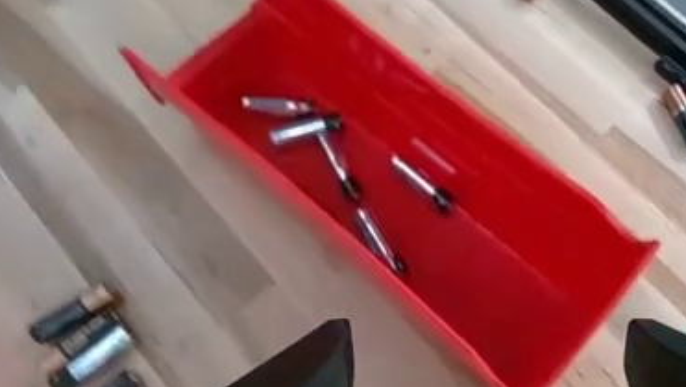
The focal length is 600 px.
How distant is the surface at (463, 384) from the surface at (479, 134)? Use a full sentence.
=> Measured point to point, the surface at (479, 134) and the surface at (463, 384) are 15.0 cm apart.
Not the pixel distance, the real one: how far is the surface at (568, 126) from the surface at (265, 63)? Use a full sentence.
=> The straight-line distance between the surface at (568, 126) and the surface at (265, 63) is 21.5 cm.
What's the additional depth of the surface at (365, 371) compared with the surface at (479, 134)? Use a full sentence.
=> The surface at (365, 371) sits deeper in the scene than the surface at (479, 134), by 4.8 cm.
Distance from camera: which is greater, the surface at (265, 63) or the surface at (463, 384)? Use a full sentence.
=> Depth comparison of the surface at (265, 63) and the surface at (463, 384): the farther is the surface at (265, 63).
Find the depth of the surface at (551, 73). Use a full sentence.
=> In camera coordinates, the surface at (551, 73) has a depth of 43.1 cm.
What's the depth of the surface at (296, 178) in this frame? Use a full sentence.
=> From where the picture was taken, the surface at (296, 178) is about 41.1 cm away.
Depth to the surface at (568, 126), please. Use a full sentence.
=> The z-distance from the camera to the surface at (568, 126) is 41.2 cm.
